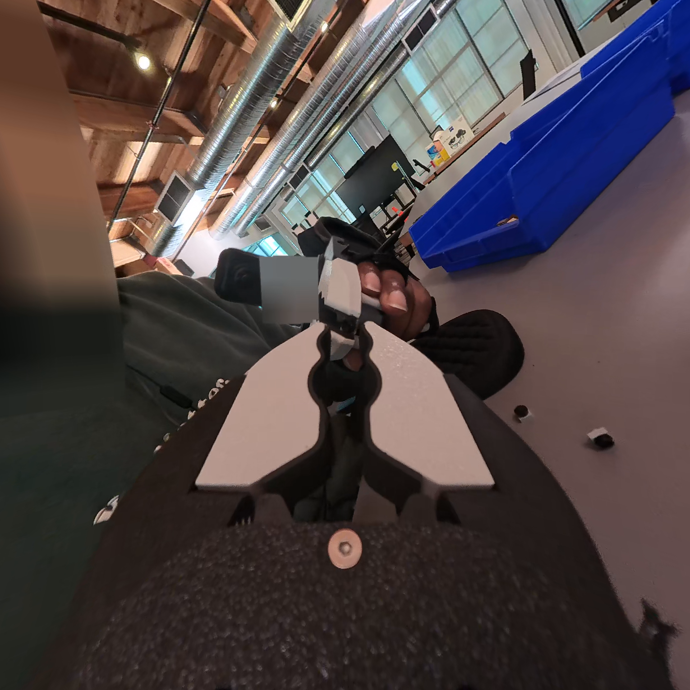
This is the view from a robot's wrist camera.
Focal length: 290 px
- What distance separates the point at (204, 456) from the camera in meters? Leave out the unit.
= 0.069
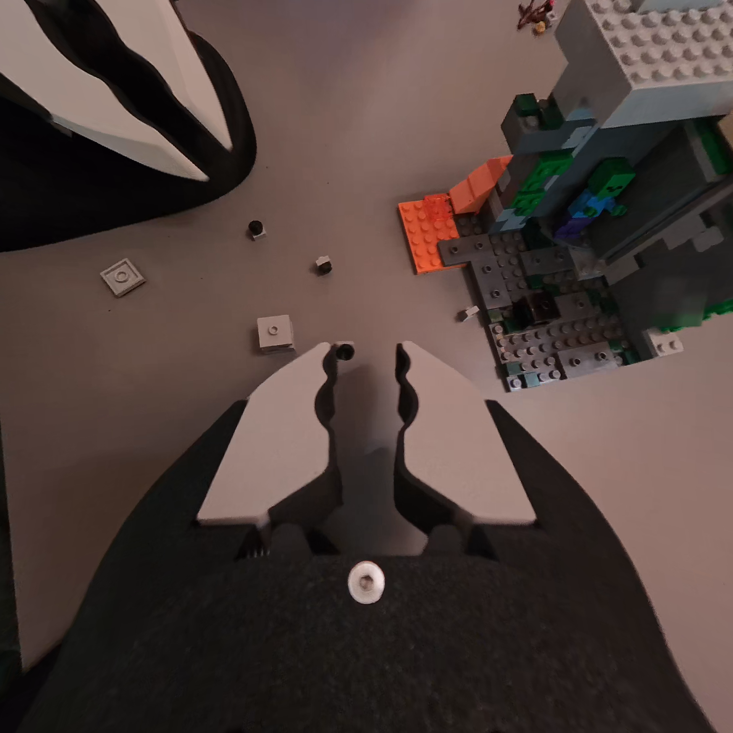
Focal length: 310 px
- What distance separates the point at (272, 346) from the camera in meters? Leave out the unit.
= 0.156
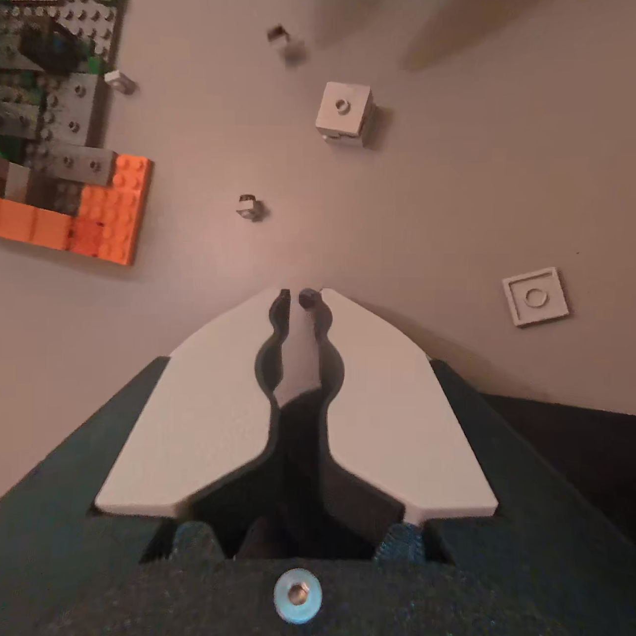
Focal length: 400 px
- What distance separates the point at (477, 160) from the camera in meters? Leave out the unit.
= 0.141
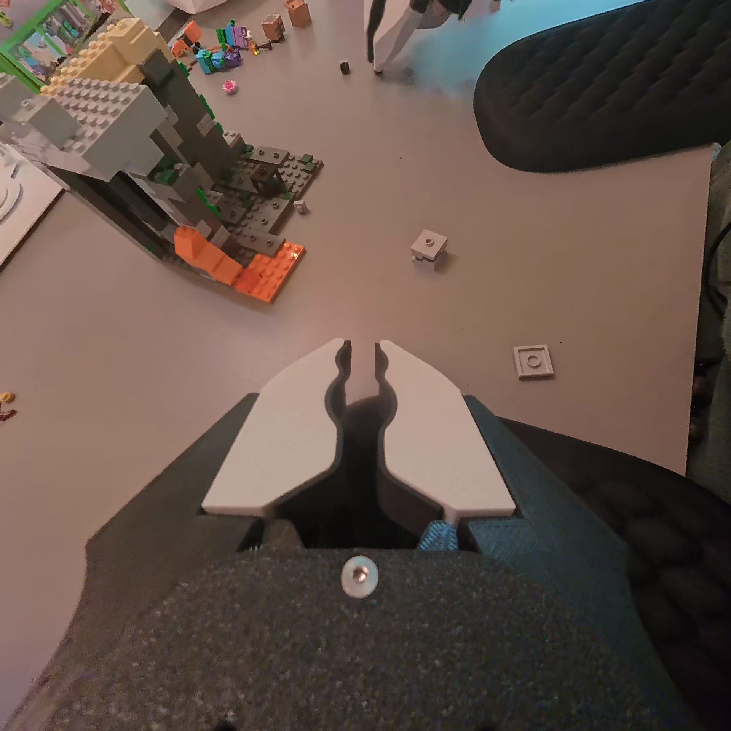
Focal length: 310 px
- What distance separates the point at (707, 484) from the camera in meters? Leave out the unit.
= 0.127
